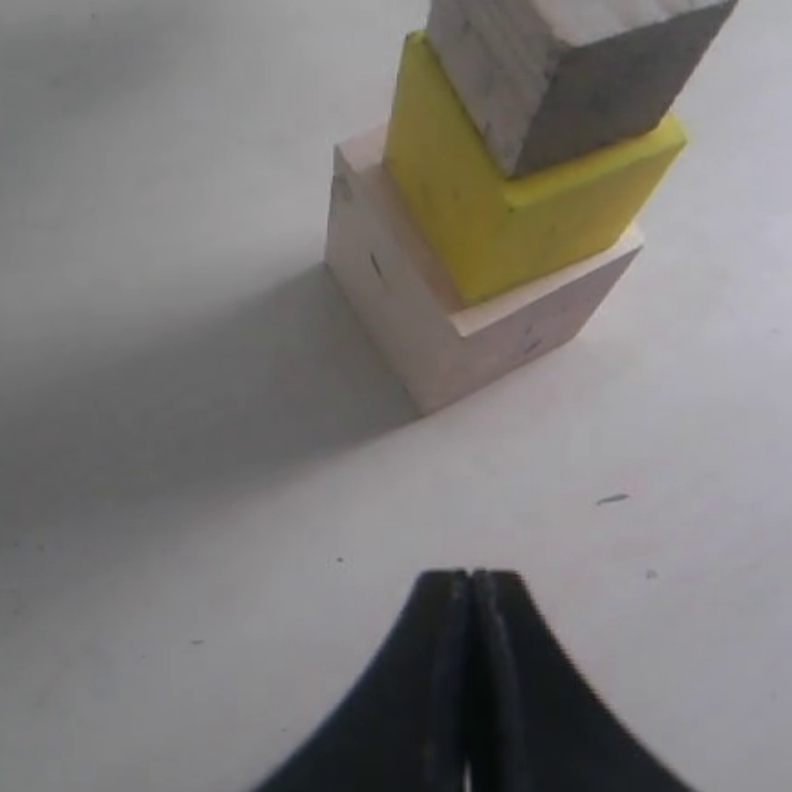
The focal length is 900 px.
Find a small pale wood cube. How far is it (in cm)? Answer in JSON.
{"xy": [445, 346], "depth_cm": 30.3}
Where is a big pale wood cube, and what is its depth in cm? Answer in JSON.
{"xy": [555, 77], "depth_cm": 20.2}
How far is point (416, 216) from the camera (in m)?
0.29
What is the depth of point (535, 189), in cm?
23.8
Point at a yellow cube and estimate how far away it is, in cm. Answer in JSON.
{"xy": [498, 229], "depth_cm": 24.6}
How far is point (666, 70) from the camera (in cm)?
22.3
